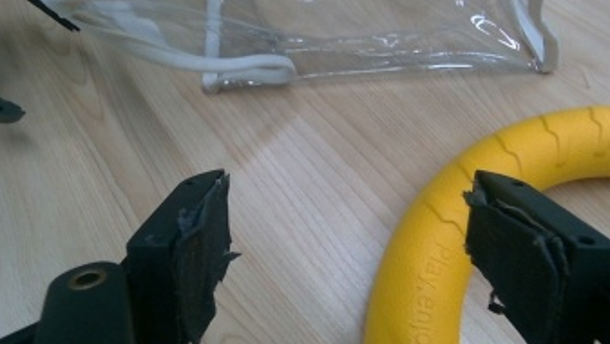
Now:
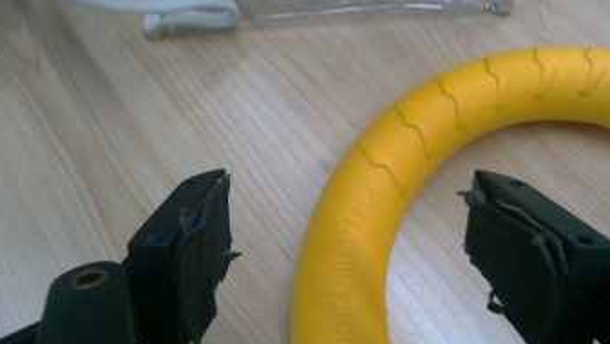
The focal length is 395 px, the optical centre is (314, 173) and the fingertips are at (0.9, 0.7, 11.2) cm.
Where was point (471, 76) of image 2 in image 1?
[530, 134]
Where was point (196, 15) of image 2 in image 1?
[254, 72]
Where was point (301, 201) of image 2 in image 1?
[360, 255]
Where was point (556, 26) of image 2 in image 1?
[599, 85]
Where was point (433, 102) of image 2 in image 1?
[496, 159]
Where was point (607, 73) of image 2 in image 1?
out of view
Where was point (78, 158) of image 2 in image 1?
[139, 207]
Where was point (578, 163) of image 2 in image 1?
out of view
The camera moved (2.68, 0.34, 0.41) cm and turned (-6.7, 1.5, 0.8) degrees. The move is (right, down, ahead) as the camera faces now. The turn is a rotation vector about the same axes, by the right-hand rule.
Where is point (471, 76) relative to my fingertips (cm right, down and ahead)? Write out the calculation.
Match in image 1: (530, 134)
Lens distortion: small
Without the rotation = (530, 134) rotated by (6.7, -1.5, -0.8) degrees = (520, 84)
Parallax in x = 520 − 471 = 49 px
Pixels from centre = 520 − 314 = 206 px
Depth = (focal length × move right − pixels from centre × move ahead) ÷ parallax = (395 × 2.68 − 206 × 0.41) ÷ 49 = (1058.6 − 84.46) ÷ 49 = 974.14 ÷ 49 = 19.9 cm
Right of the camera = (x − centre x) × depth ÷ focal length = (471 − 314) × 19.9 ÷ 395 = 7.9 cm
Down from the camera = (y − centre y) × depth ÷ focal length = (76 − 173) × 19.9 ÷ 395 = -4.9 cm
From the fingertips = (right, down, depth) − fingertips = (7.9, -4.9, 19.9) − (0.9, 0.7, 11.2) = (7.0, -5.6, 8.7) cm
Would closing now pinch that exact spot? no
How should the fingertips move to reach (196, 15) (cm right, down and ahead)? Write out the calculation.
Match in image 1: (254, 72)
Lens distortion: small
Without the rotation = (254, 72) rotated by (6.7, -1.5, -0.8) degrees = (239, 21)
Parallax in x = 239 − 196 = 43 px
Pixels from centre = 239 − 314 = -75 px
Depth = (focal length × move right − pixels from centre × move ahead) ÷ parallax = (395 × 2.68 − (-75) × 0.41) ÷ 43 = (1058.6 − (-30.75)) ÷ 43 = 1089.35 ÷ 43 = 25.3 cm
Right of the camera = (x − centre x) × depth ÷ focal length = (196 − 314) × 25.3 ÷ 395 = -7.6 cm
Down from the camera = (y − centre y) × depth ÷ focal length = (15 − 173) × 25.3 ÷ 395 = -10.1 cm
From the fingertips = (right, down, depth) − fingertips = (-7.6, -10.1, 25.3) − (0.9, 0.7, 11.2) = (-8.5, -10.8, 14.1) cm
Would closing now pinch that exact spot? no
